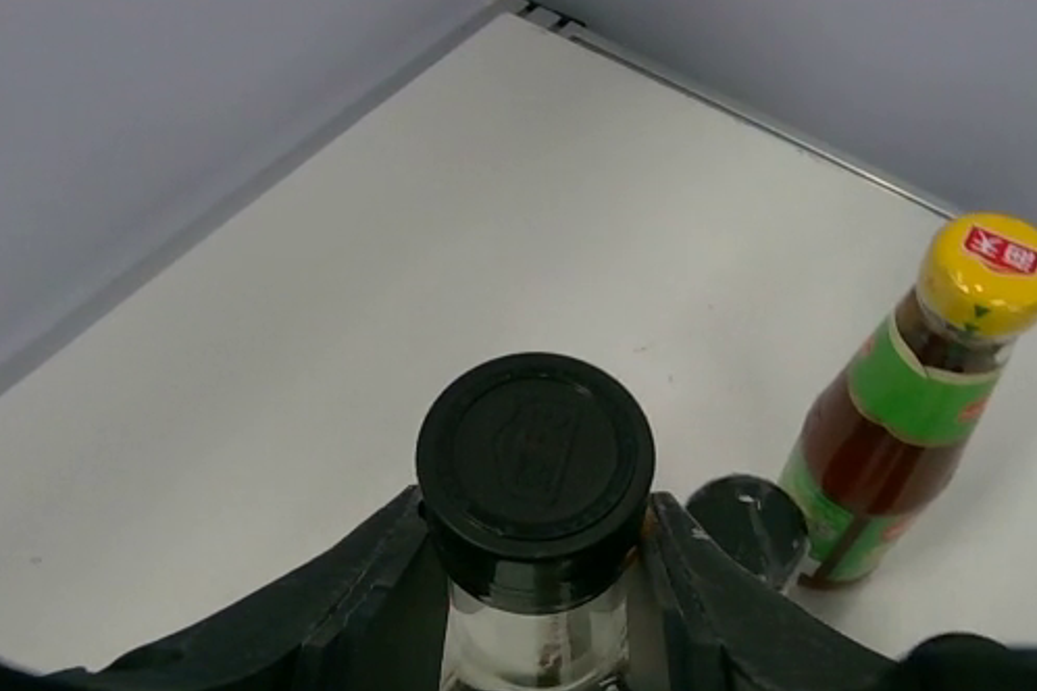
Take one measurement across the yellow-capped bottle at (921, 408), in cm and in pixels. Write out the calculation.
Real size ≈ 4.2 cm
Edges: (852, 358), (966, 441)
Size in the image = √((966 − 852)² + (441 − 358)²) = 141 px
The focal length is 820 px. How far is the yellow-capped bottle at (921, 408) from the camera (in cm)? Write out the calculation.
Distance from the camera = focal length × real size ÷ size in the image = 820 × 4.2 ÷ 141 = 24.4 cm
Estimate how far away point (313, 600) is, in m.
0.09
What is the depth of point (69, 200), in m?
0.42
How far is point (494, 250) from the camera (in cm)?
44.9
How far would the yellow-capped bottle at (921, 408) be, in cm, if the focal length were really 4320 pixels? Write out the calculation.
Distance from the camera = focal length × real size ÷ size in the image = 4320 × 4.2 ÷ 141 = 128.7 cm
